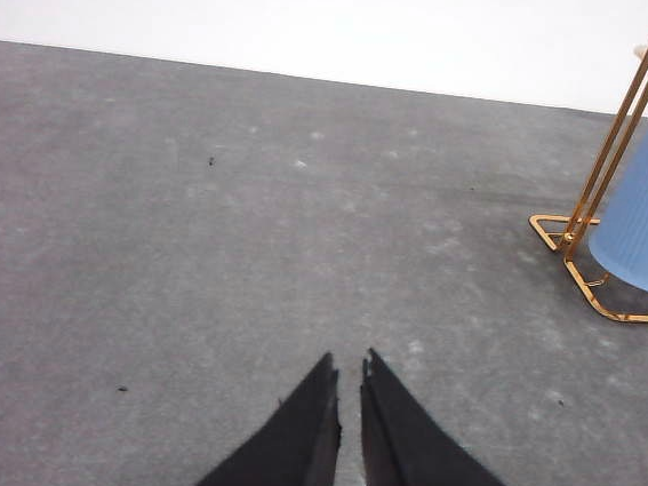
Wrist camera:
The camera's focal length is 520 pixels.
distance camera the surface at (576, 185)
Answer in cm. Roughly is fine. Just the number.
51

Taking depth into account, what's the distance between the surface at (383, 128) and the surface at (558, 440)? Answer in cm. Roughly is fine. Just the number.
40

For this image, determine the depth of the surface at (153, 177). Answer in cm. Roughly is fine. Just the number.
42

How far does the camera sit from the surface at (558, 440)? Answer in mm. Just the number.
251

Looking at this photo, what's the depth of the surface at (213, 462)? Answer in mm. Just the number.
222

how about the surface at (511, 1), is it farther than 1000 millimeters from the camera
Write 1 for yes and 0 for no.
0

